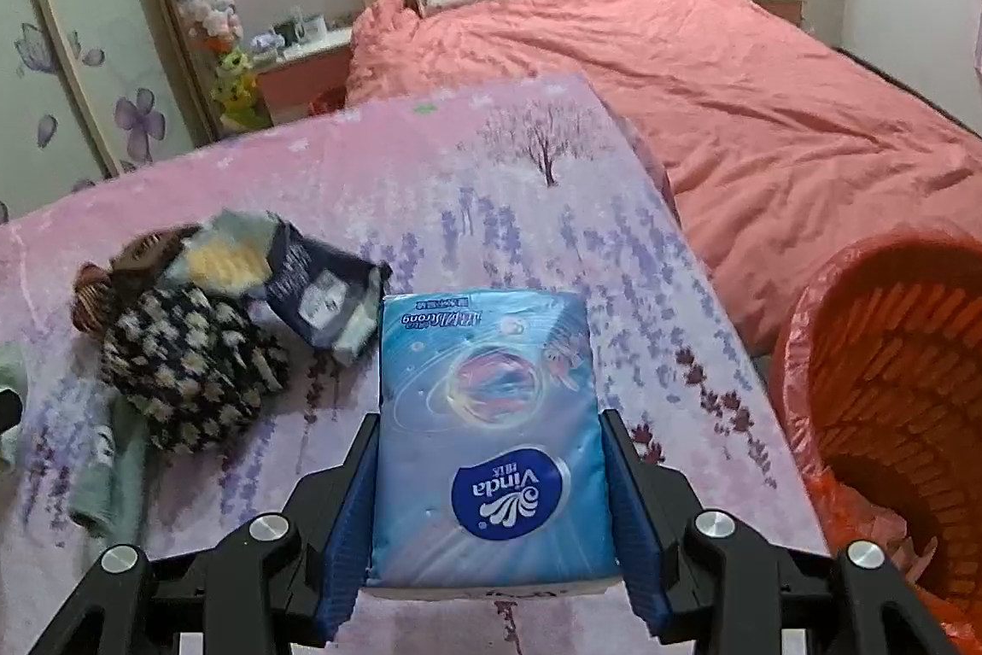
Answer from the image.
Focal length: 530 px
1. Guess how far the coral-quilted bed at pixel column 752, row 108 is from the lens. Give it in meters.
0.919 m
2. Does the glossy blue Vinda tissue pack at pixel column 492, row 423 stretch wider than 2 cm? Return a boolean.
true
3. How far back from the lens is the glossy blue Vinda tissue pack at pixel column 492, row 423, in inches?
4.2 in
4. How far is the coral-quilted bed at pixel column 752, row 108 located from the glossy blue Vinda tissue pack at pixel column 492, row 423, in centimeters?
104.2 cm
